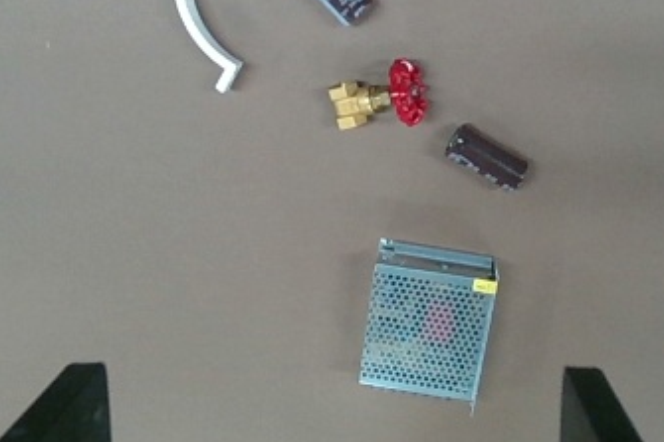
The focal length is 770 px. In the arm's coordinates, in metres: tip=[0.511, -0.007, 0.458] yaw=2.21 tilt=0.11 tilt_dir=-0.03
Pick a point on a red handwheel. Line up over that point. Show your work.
Red handwheel: pixel (409, 90)
Where the gripper would land: (408, 103)
Offset right in the picture ≈ 0.001 m
Offset up in the picture ≈ 0.009 m
Picture right, in the arm's axes = (cos(yaw), sin(yaw)) = (cos(2.21), sin(2.21)) = (-0.597, 0.803)
Picture up, in the arm's axes = (-sin(yaw), cos(yaw)) = (-0.803, -0.597)
Move = offset right × picture right + offset up × picture up = 0.001 × (-0.597, 0.803) + 0.009 × (-0.803, -0.597) = (-0.008, -0.005) m
Target = tip + move = (0.511, -0.007) + (-0.008, -0.005) = (0.503, -0.012) m
Distance to move = √((-0.008)² + (-0.005)²) = 0.009 m
Lined up already (within 0.02 m)? 0.009 < 0.02, so yes
